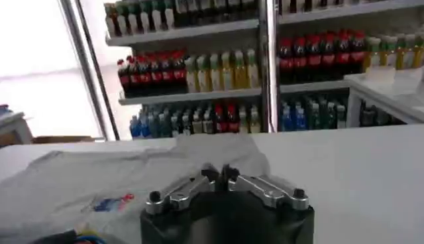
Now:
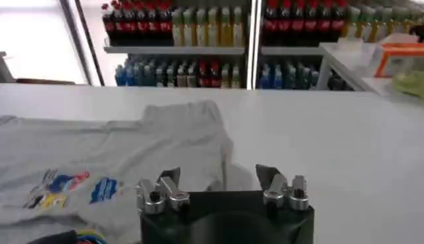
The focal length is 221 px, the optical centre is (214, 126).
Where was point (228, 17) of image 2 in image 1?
[242, 59]
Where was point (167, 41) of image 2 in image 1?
[182, 88]
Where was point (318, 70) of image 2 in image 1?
[344, 104]
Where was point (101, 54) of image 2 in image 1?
[115, 107]
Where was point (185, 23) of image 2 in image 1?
[199, 69]
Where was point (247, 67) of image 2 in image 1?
[266, 107]
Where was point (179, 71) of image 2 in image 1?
[195, 117]
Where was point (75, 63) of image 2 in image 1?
[92, 118]
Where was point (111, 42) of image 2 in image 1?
[126, 94]
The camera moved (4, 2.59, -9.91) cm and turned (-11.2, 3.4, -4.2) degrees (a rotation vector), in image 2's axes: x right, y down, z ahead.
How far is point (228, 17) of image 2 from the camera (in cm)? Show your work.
Same point in image 1: (242, 59)
Lens distortion: small
Corrected for the turn = (242, 59) rotated by (11.2, -3.4, 4.2) degrees = (237, 11)
Disparity in x = 237 - 228 = 9 px, too small to triangulate
Depth: about 123.0 cm
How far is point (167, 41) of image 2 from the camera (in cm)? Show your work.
Same point in image 1: (182, 88)
Lens distortion: small
Corrected for the turn = (182, 88) rotated by (11.2, -3.4, 4.2) degrees = (171, 38)
Disparity in x = 171 - 167 = 4 px, too small to triangulate
Depth: about 135.5 cm
